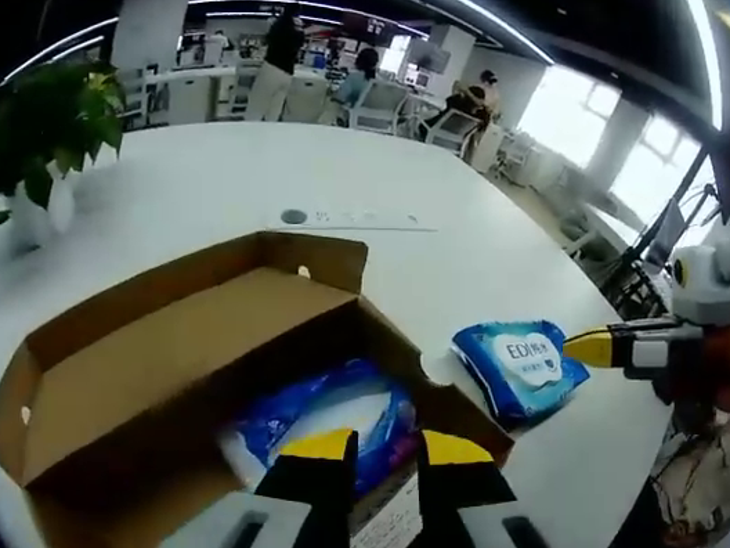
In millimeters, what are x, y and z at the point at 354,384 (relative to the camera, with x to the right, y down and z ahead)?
(-8, 76, 191)

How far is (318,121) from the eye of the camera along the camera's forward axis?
8.505 feet

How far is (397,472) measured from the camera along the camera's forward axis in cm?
16.6

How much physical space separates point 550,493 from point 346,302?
28.8cm

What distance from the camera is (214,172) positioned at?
1.595 feet

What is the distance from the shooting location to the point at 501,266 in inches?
19.14

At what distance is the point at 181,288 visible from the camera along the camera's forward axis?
0.805 ft

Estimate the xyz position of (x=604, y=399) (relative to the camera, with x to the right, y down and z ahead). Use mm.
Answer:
(367, 186, 303)

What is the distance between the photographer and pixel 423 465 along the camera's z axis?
7.3 cm

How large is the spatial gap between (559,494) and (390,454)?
22.0 cm

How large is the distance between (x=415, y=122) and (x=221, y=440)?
9.907 ft

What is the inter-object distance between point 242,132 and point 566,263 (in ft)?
3.020

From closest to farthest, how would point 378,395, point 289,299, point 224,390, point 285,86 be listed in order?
1. point 224,390
2. point 378,395
3. point 289,299
4. point 285,86

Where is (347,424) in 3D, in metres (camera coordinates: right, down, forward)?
(-0.013, 0.097, 0.172)

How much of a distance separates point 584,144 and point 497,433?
4711mm

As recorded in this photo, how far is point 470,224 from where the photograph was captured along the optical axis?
0.577 metres

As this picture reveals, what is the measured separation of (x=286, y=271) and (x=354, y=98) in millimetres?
2336

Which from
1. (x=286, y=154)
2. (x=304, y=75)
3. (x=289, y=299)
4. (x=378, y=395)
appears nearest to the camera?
(x=378, y=395)

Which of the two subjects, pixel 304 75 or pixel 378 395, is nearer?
pixel 378 395

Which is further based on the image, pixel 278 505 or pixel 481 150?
pixel 481 150

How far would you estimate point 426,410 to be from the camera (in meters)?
0.191

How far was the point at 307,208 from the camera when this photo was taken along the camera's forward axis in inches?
17.96

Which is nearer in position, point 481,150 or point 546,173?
point 481,150
